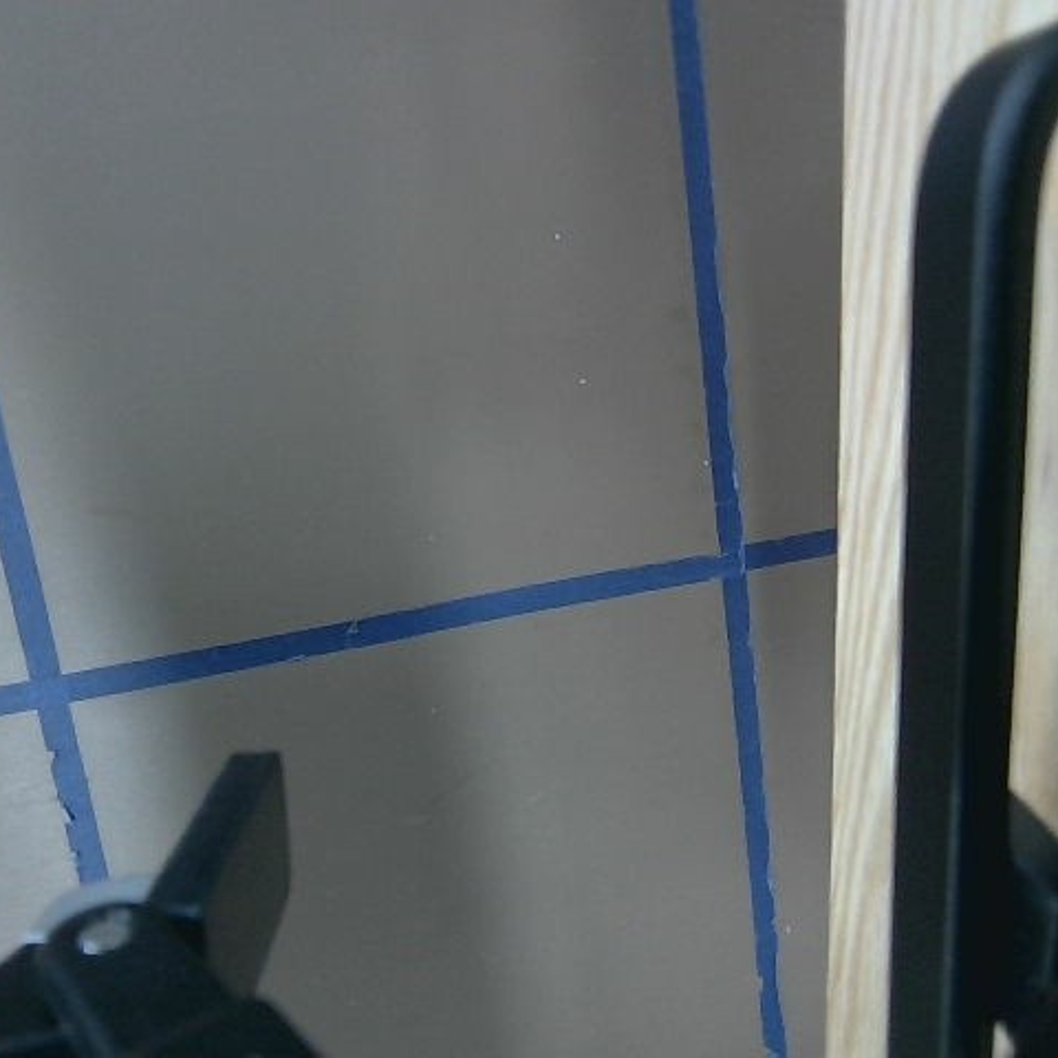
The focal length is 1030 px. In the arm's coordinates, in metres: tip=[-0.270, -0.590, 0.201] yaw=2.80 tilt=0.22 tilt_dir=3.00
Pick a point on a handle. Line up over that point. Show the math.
Handle: pixel (955, 571)
Going straight down, the gripper lands at: (439, 545)
Offset right in the image ≈ 0.025 m
Offset up in the image ≈ 0.041 m, ignoring height (the point only appears below the landing spot because of the viewpoint)
Image right, in the arm's axes = (cos(yaw), sin(yaw)) = (cos(2.80), sin(2.80)) = (-0.942, 0.335)
Image up, in the arm's axes = (-sin(yaw), cos(yaw)) = (-0.335, -0.942)
Move = offset right · image right + offset up · image up = 0.025 · (-0.942, 0.335) + 0.041 · (-0.335, -0.942) = (-0.037, -0.030) m
Goal = tip + move = (-0.270, -0.590) + (-0.037, -0.030) = (-0.307, -0.620) m
Distance to move = √((-0.037)² + (-0.030)²) = 0.048 m
Lined up already (within 0.02 m)? 0.048 ≥ 0.02, so no
